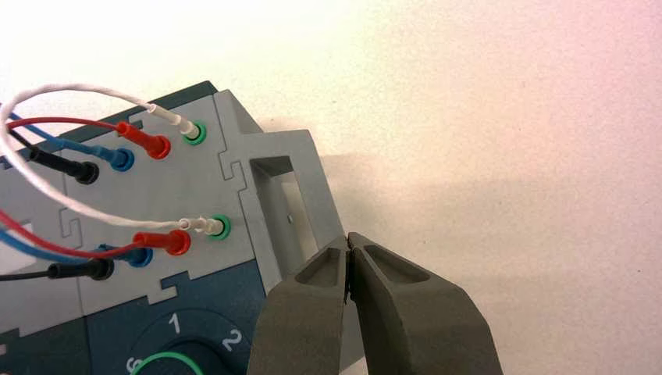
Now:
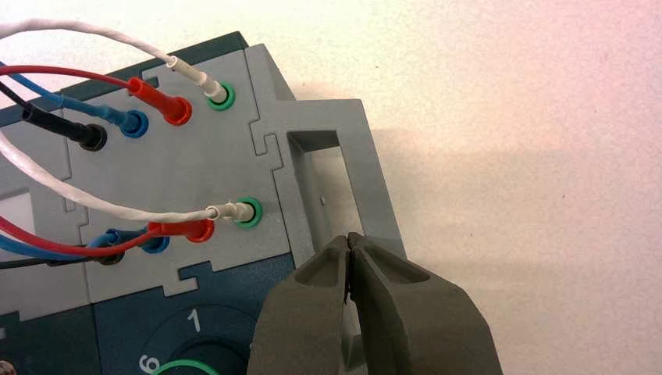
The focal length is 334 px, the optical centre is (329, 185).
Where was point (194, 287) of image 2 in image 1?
[174, 294]
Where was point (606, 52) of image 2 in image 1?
[524, 80]
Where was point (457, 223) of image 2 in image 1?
[411, 232]
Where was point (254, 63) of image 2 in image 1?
[221, 105]
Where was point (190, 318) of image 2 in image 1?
[171, 322]
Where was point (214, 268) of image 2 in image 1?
[191, 277]
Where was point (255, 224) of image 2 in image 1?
[225, 237]
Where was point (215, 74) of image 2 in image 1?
[189, 116]
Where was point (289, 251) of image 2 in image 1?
[253, 257]
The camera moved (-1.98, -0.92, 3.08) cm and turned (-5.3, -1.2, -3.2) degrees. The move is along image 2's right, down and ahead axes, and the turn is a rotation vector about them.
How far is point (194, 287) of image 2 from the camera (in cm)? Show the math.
Same point in image 1: (174, 294)
Lens distortion: small
Corrected for the turn = (174, 294) rotated by (5.3, 1.2, 3.2) degrees = (181, 252)
Disparity in y = 252 − 287 = -35 px
Pixels from centre = 252 − 185 = 67 px
Depth = (focal length × move down − pixels from centre × move ahead) ÷ disparity = (334 × (-0.92) − 67 × 3.08) ÷ (-35) = (-307.28 − 206.36) ÷ (-35) = -513.64 ÷ (-35) = 14.7 cm
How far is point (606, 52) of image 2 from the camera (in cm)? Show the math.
Same point in image 1: (524, 80)
Lens distortion: small
Corrected for the turn = (524, 80) rotated by (5.3, 1.2, 3.2) degrees = (547, 55)
Disparity in x = 547 − 606 = -59 px
Pixels from centre = 547 − 329 = 218 px
Depth = (focal length × move right − pixels from centre × move ahead) ÷ disparity = (334 × (-1.98) − 218 × 3.08) ÷ (-59) = (-661.32 − 671.44) ÷ (-59) = -1332.76 ÷ (-59) = 22.6 cm
